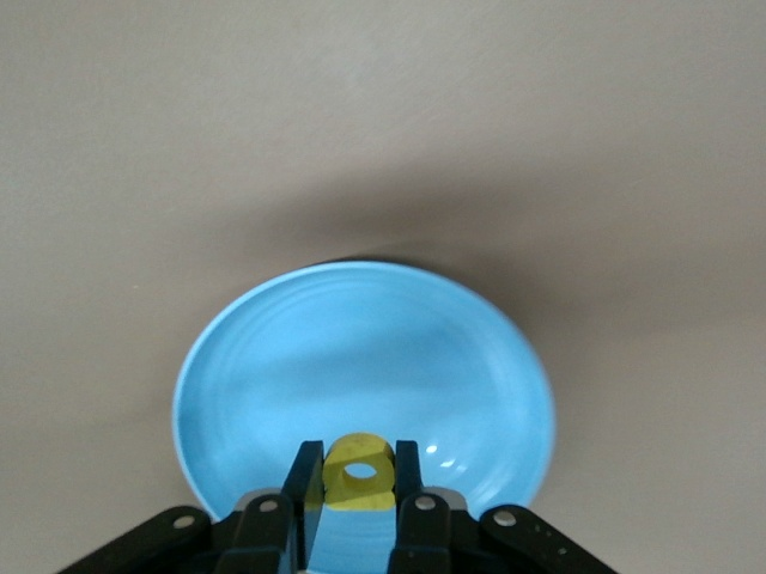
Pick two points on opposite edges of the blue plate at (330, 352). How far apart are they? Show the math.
Actual span: about 18.8 cm
Edges: (176, 390), (548, 387)
Span in pixels = sqrt((548 - 176)^2 + (390 - 387)^2) = 372 px
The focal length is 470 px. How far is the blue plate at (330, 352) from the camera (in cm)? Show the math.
Depth = focal length * actual span / span in pixels = 470 * 18.8 / 372 = 23.8 cm
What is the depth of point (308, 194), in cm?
22.8
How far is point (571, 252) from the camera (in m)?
0.238
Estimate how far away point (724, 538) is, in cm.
30.0
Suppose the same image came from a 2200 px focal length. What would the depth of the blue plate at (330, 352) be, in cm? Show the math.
Depth = focal length * actual span / span in pixels = 2200 * 18.8 / 372 = 111.2 cm
